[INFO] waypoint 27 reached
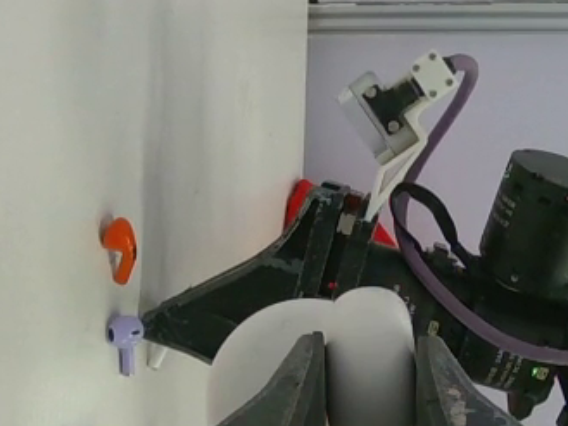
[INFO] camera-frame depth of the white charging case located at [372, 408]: 0.137 m.
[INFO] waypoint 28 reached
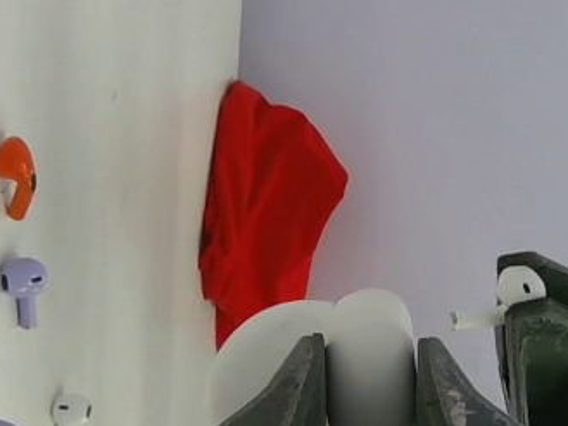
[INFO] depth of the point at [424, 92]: 0.810 m.
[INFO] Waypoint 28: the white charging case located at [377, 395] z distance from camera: 0.137 m.
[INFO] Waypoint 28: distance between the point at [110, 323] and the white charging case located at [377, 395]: 0.277 m.
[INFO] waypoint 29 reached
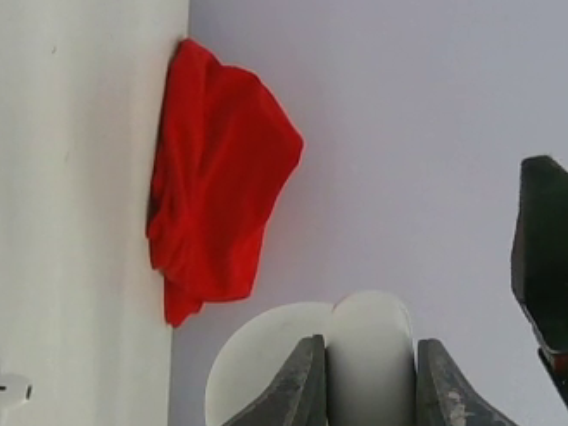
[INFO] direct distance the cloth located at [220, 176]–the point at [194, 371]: 0.267 m.
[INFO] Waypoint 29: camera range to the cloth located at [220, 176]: 0.689 m.
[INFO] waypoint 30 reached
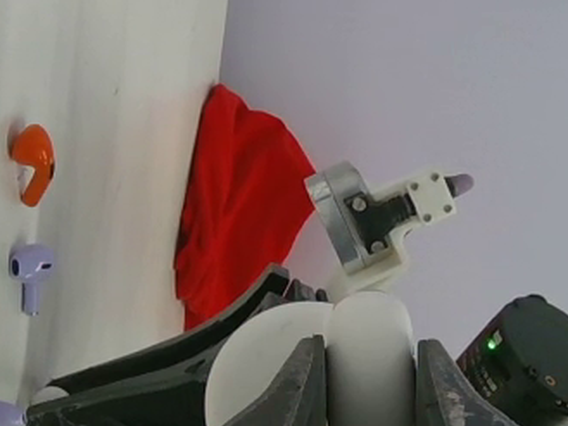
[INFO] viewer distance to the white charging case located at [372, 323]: 0.146 m.
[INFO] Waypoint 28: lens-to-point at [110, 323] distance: 0.388 m.
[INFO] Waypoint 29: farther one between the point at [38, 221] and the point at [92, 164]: The point at [92, 164].
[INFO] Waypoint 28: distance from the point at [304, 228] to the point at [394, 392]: 0.569 m.
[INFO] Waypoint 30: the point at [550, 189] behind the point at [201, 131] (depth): 0.157 m.
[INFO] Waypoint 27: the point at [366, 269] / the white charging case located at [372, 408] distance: 0.184 m.
